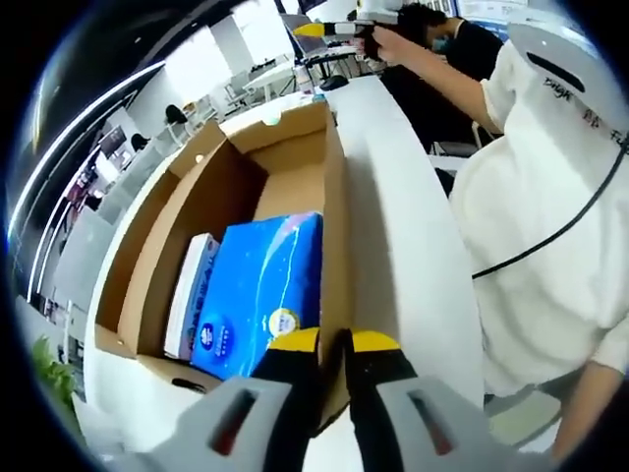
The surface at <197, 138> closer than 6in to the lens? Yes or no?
No
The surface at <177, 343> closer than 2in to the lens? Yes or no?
No
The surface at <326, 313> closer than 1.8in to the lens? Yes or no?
No
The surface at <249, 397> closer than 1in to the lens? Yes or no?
No
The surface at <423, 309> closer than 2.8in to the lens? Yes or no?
No
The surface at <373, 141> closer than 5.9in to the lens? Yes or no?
No
